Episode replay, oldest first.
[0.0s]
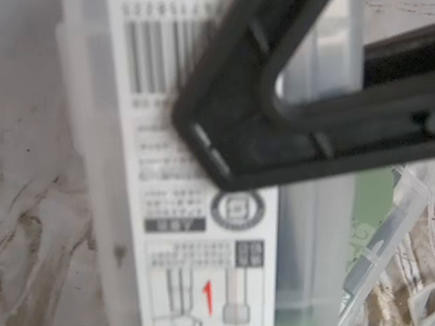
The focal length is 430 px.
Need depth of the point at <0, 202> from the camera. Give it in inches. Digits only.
8.2
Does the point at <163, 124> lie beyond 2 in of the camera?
Yes.
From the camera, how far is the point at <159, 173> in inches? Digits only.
2.7
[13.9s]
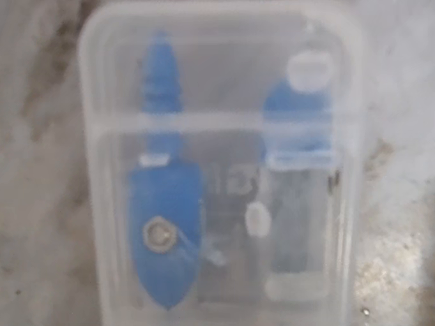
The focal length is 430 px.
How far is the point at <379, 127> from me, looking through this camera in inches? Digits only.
3.1
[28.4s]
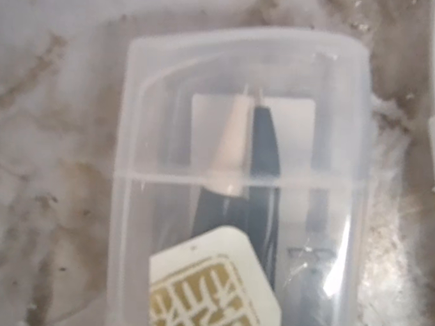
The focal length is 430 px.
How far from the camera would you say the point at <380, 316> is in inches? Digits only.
3.6
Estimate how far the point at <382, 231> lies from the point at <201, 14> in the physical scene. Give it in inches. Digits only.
2.2
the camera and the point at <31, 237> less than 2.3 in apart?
No.
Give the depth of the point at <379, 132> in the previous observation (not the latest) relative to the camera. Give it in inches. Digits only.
3.1
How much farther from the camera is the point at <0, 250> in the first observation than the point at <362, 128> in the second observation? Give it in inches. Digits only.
4.8
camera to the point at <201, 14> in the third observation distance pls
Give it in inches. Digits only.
3.4
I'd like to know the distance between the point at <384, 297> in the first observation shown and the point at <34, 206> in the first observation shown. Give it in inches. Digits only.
6.9
